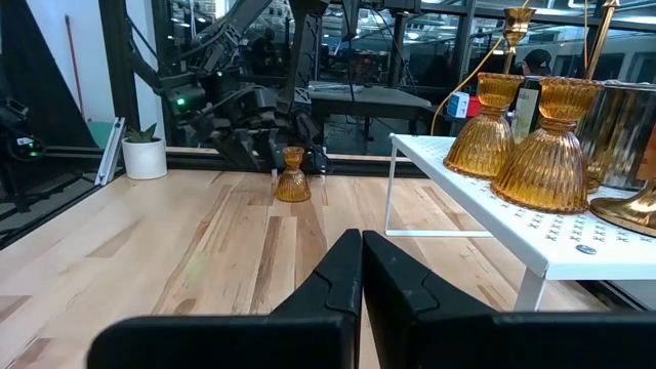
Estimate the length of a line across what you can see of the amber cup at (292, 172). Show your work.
True span ≈ 9.8 cm
Opposite edges: (292, 147), (292, 201)
Apparent span = 201 - 147 = 54 px
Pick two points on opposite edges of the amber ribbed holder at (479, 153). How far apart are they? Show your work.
True span ≈ 9.5 cm
Opposite edges: (470, 175), (509, 75)
Apparent span = √((509 - 470)² + (175 - 75)²) = 107 px
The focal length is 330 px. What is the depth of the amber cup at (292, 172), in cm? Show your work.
Depth = focal length · true span / apparent span = 330 · 9.8 / 54 = 59.9 cm
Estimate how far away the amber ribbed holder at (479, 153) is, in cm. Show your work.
Depth = focal length · true span / apparent span = 330 · 9.5 / 107 = 29.3 cm
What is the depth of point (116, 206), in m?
0.541
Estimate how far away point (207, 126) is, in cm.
54.5
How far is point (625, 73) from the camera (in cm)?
274.2
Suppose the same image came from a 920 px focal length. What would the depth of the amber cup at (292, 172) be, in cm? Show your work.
Depth = focal length · true span / apparent span = 920 · 9.8 / 54 = 167.0 cm
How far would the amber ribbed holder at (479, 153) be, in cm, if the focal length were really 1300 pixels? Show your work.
Depth = focal length · true span / apparent span = 1300 · 9.5 / 107 = 115.4 cm
